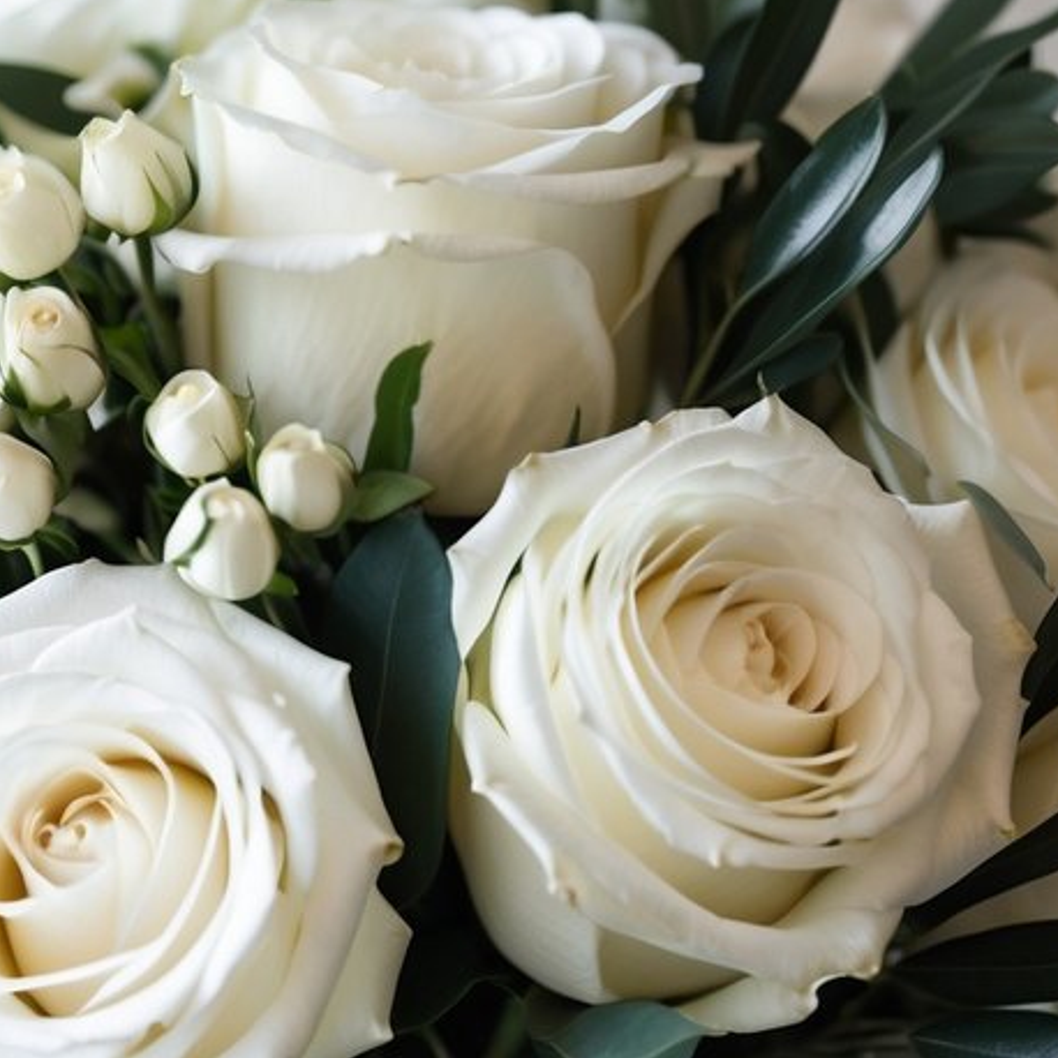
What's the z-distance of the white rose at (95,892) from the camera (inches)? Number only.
21.0
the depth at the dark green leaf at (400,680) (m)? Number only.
0.558
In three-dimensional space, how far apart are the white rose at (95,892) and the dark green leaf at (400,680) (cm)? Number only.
5.7
